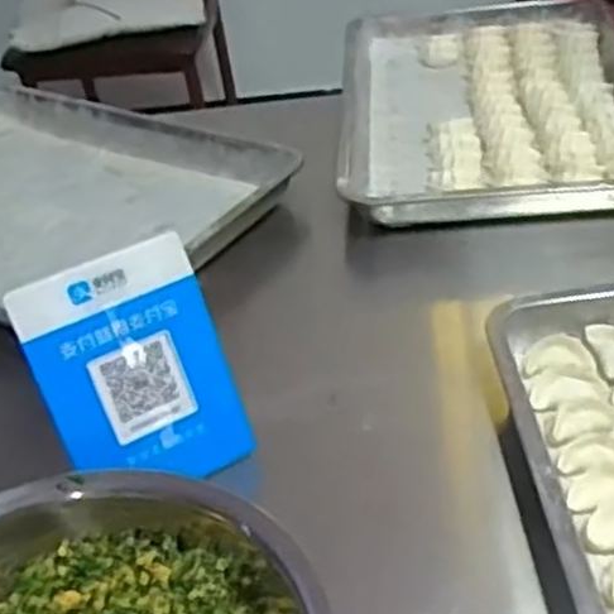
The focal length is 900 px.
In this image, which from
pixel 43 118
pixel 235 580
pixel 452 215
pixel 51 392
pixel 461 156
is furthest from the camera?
pixel 43 118

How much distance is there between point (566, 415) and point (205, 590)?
275 millimetres

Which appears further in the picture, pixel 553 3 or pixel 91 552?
pixel 553 3

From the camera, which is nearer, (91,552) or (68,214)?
(91,552)

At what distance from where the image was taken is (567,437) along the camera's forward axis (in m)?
0.601

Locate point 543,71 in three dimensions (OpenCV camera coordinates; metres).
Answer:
(0.289, -0.288, 1.080)

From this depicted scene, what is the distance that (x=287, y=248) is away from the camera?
0.924 meters

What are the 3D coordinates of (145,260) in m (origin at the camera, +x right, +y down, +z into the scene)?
(-0.109, -0.031, 0.616)

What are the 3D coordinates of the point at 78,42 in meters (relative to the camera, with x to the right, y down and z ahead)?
(-0.498, -0.580, 1.999)

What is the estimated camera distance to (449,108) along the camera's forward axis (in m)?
1.084

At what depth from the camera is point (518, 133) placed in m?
0.956

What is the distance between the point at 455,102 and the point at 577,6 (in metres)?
0.253

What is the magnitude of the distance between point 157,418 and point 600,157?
53.6 cm

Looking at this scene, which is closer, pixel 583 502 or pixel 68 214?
pixel 583 502

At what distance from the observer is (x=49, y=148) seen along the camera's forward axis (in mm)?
1087

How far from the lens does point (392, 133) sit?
1.045 meters

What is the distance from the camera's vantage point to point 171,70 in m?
2.061

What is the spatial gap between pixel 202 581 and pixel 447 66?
2.792 feet

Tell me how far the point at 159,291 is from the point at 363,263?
1.098 ft

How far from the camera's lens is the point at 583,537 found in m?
0.532

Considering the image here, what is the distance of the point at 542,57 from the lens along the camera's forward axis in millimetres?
1119

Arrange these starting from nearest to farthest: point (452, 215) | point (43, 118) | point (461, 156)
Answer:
point (452, 215)
point (461, 156)
point (43, 118)

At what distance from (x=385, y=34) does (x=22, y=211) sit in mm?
546
